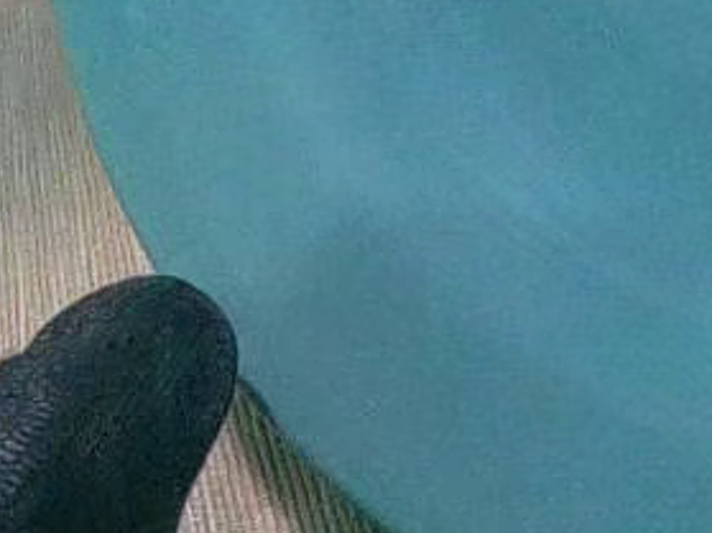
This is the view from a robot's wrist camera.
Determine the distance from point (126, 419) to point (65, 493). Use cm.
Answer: 1.0 cm
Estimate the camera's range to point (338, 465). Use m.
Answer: 0.108 m
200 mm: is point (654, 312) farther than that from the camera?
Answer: no
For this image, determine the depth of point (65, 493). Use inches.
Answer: 2.9 in
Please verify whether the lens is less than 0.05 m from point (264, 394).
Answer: no
